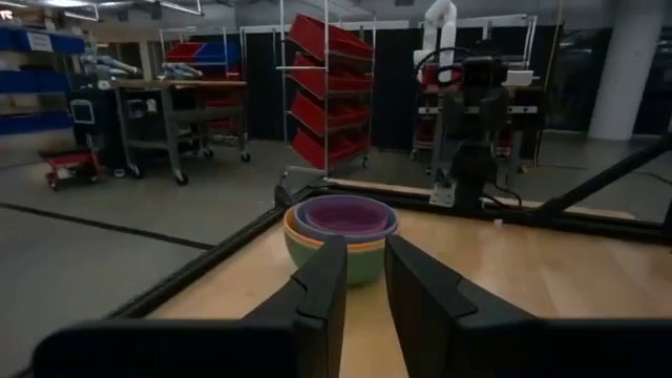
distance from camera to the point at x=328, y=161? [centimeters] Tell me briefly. That's 286 centimeters.
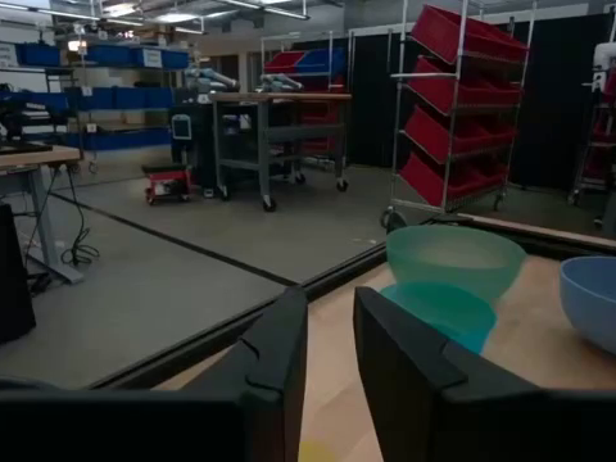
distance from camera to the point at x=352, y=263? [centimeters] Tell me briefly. That's 60 centimeters.
